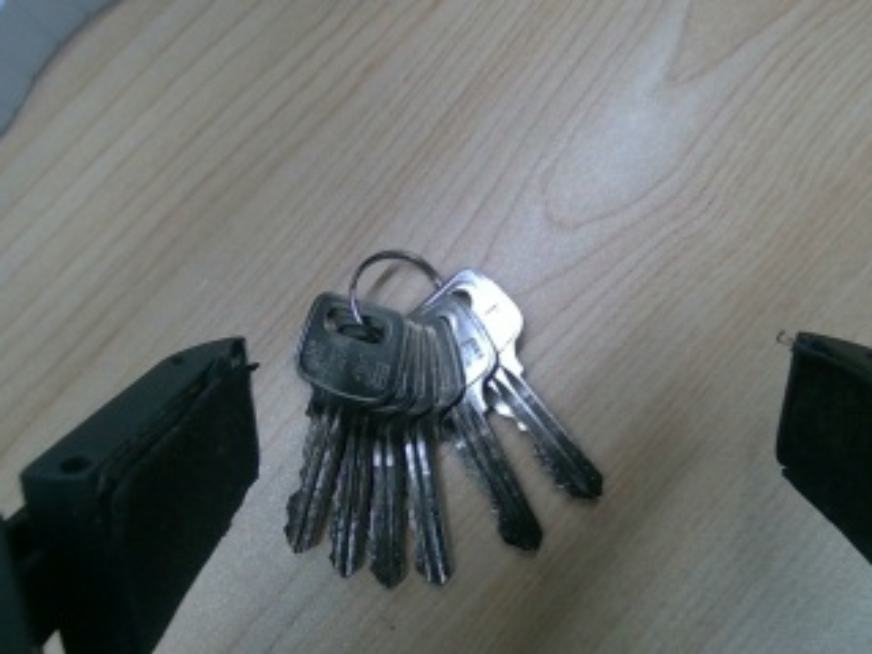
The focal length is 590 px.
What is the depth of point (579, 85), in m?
0.132
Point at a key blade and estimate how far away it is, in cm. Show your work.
Pixel: (565, 461)
Edge pixels: (497, 375), (593, 498)
Span in pixels = √((593 − 497)² + (498 − 375)²) = 156 px
Real span ≈ 3.0 cm
Depth = focal length × real span / span in pixels = 590 × 3.0 / 156 = 11.3 cm
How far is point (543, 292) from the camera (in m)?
0.123
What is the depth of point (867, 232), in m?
0.120
